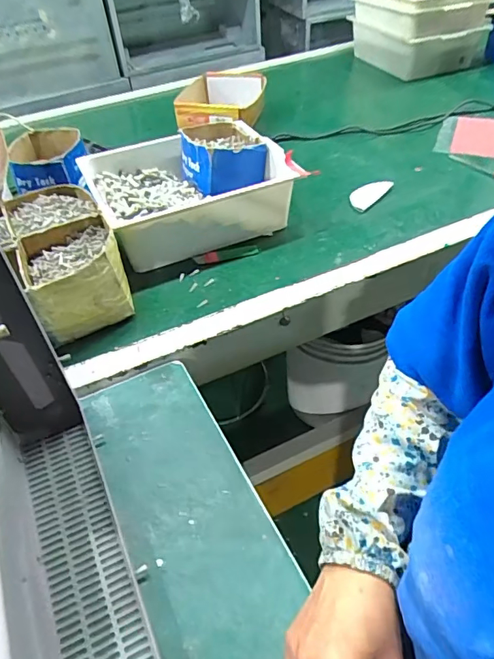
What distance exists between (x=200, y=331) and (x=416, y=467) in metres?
0.439

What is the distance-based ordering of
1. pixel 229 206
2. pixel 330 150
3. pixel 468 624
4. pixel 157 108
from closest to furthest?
pixel 468 624, pixel 229 206, pixel 330 150, pixel 157 108

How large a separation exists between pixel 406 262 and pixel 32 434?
2.079ft

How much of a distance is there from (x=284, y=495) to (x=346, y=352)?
41.7cm

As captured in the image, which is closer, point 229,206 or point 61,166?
point 229,206

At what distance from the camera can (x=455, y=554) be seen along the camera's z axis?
0.750 ft

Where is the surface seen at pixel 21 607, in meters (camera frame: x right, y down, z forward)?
(-0.222, 0.274, 0.479)

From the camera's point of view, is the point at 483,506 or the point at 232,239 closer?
the point at 483,506

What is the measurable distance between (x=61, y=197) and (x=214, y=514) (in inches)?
22.72

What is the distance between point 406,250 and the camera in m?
0.840

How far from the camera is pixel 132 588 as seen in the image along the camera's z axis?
50.1cm

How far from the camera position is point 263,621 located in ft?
1.571

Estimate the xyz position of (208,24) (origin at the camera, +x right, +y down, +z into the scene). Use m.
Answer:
(-0.137, -1.076, 1.714)

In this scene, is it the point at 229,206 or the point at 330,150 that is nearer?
the point at 229,206

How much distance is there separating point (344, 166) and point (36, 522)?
0.923 meters

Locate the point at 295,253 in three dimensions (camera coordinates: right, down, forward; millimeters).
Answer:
(86, -136, 874)

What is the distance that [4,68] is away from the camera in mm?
1371

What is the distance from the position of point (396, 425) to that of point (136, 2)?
5.342 ft

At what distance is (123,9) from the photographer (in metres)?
1.510

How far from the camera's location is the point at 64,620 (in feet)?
1.579

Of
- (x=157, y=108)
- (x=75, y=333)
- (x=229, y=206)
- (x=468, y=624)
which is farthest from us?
(x=157, y=108)

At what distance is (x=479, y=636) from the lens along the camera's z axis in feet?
0.689

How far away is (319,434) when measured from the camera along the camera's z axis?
4.359 feet
